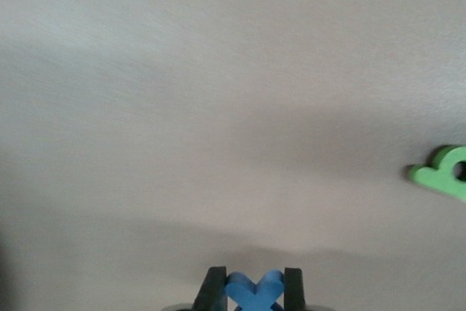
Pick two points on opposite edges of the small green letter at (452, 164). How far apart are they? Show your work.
Actual span ≈ 2.3 cm
Edges: (442, 192), (459, 146)
Apparent span = √((459 − 442)² + (192 − 146)²) = 49 px
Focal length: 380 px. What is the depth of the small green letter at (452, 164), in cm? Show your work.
Depth = focal length × actual span / apparent span = 380 × 2.3 / 49 = 17.8 cm
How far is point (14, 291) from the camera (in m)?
0.196
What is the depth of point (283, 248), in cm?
19.0
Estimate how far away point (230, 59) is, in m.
0.174
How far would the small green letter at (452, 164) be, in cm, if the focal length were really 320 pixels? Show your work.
Depth = focal length × actual span / apparent span = 320 × 2.3 / 49 = 15.0 cm
